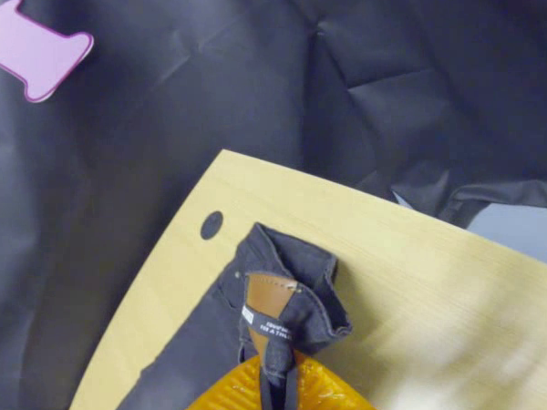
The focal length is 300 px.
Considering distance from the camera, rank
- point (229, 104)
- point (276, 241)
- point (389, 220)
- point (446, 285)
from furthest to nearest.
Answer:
point (229, 104) > point (276, 241) > point (389, 220) > point (446, 285)

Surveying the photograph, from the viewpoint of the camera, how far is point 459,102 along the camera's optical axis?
2.010 ft

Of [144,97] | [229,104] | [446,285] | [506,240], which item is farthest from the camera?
[506,240]

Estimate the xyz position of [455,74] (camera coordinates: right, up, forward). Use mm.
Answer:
(435, 377, 541)

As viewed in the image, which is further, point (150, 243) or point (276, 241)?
point (150, 243)

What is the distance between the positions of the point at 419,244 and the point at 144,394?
18.16 inches

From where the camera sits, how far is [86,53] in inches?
14.67

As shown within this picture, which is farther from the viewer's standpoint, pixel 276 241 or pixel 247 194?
pixel 247 194

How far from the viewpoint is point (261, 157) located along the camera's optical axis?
66.4 cm

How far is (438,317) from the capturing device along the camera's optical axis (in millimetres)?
196

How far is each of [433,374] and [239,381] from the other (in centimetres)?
17.4

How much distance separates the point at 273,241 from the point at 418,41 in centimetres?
61.1

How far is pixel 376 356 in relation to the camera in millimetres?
209

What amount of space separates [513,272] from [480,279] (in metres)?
0.032

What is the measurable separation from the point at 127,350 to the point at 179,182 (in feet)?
1.359

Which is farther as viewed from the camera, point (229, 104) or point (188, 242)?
point (229, 104)

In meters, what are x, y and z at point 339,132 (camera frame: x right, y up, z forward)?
(0.184, 0.234, 0.786)

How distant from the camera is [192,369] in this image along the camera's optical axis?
0.316m

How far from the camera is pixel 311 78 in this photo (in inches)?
25.00

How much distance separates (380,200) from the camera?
296 millimetres

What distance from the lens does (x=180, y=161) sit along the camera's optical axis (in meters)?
0.589

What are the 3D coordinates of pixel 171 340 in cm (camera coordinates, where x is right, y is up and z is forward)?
(-15.7, -23.0, 38.1)

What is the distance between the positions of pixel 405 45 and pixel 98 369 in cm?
114.4
